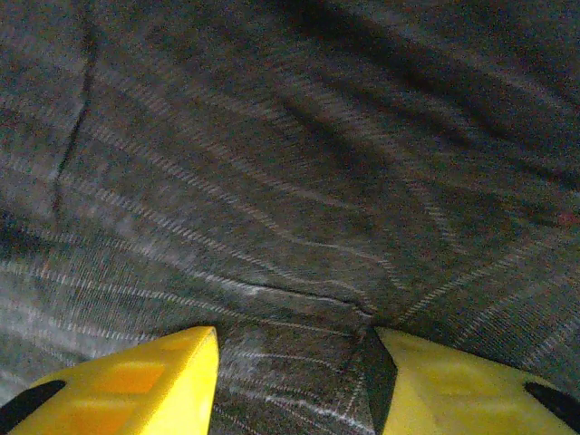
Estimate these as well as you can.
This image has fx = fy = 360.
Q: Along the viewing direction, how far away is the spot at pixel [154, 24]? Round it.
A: 6 centimetres
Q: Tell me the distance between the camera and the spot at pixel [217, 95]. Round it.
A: 7 centimetres
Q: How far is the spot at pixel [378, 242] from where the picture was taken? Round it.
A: 8 centimetres
